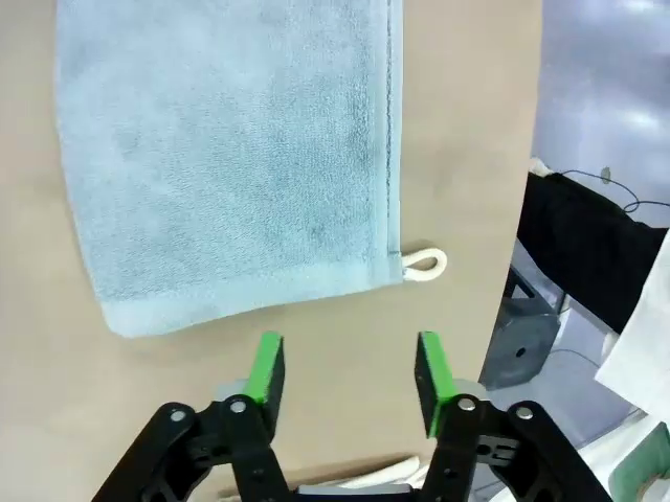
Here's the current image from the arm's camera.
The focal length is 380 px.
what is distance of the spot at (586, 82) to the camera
That's 46.1 in.
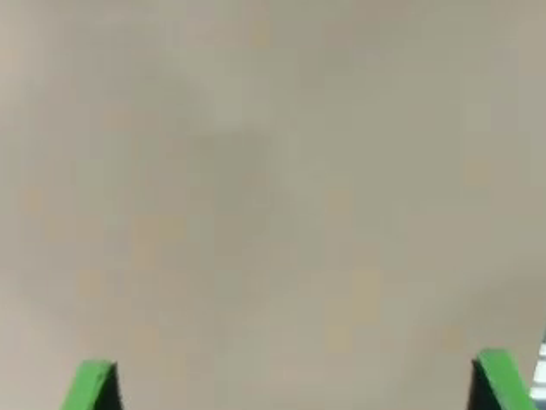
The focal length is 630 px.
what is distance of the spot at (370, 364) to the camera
That's 16.1 in.
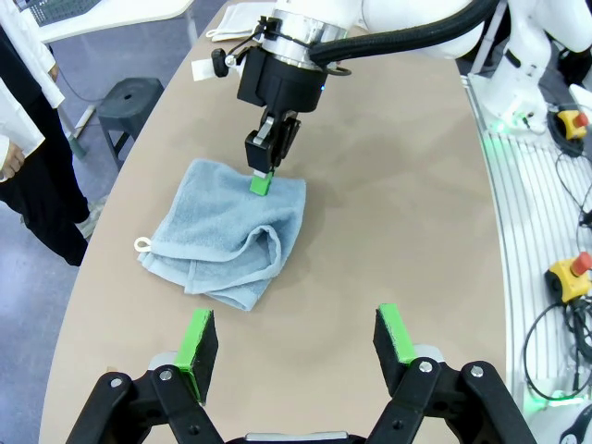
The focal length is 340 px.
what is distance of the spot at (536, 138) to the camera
That's 28.2 in.
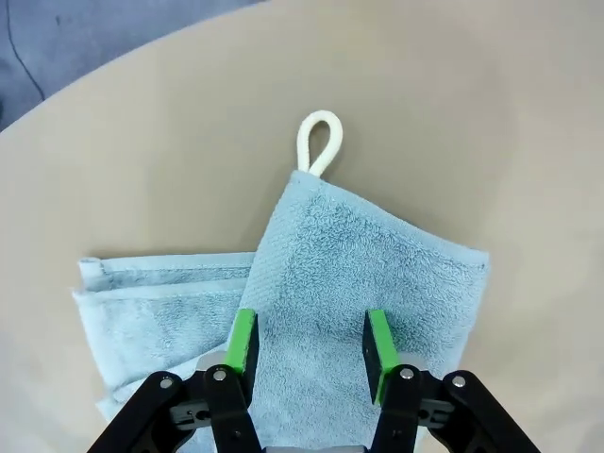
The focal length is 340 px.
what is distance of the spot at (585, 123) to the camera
That's 6.2 in.
